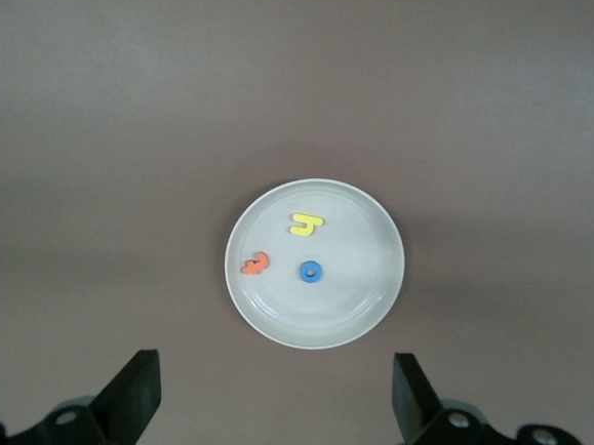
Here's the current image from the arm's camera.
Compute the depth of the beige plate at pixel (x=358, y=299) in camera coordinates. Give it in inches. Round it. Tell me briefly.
That's 18 inches.

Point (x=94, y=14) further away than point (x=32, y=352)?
No

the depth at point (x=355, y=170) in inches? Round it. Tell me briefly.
17 inches or so.

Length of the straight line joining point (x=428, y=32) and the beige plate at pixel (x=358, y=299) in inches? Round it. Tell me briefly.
Just about 12 inches.

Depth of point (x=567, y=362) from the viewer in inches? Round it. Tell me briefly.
Estimated at 19 inches.

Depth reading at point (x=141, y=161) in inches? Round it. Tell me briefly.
Approximately 17 inches.

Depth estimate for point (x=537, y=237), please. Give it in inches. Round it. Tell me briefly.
I'd say 18 inches.

